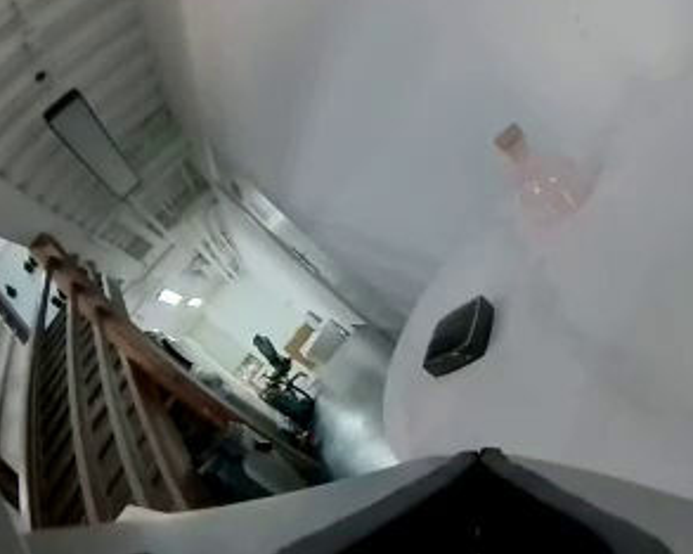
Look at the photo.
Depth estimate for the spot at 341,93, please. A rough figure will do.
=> 1.0m
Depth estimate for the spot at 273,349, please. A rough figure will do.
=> 4.4m
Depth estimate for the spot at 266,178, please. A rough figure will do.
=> 2.2m
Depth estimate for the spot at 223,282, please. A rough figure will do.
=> 4.5m
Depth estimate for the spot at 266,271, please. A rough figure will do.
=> 4.5m
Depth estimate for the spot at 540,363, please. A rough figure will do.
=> 0.2m
